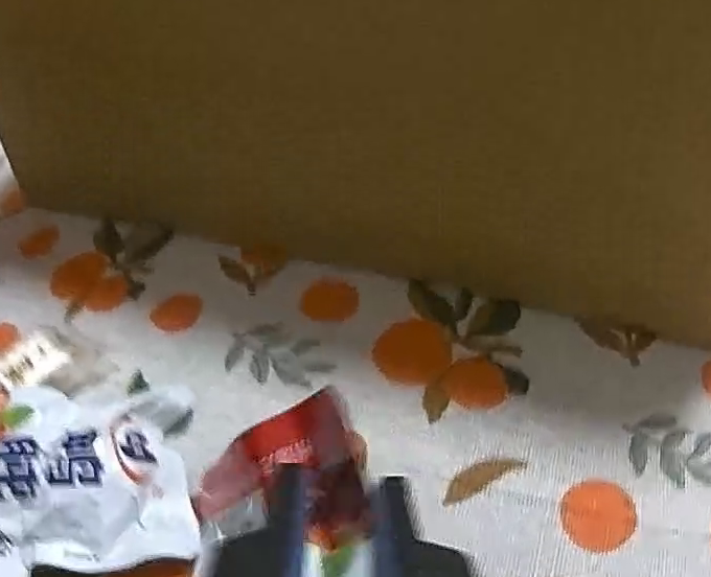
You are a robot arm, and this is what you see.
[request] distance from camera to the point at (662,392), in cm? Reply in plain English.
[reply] The distance from the camera to the point at (662,392) is 18 centimeters.
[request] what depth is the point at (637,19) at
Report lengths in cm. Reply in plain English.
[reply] The estimated depth of the point at (637,19) from the camera is 13 centimeters.
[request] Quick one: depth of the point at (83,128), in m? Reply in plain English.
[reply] The camera sees the point at (83,128) at a depth of 0.23 meters.
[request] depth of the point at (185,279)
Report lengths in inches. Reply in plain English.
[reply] The estimated depth of the point at (185,279) from the camera is 9 inches.
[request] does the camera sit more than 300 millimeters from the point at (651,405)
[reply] No
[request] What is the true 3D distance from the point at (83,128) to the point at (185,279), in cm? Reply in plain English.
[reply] The point at (185,279) lies at a distance from the point at (83,128) of about 7 centimeters.
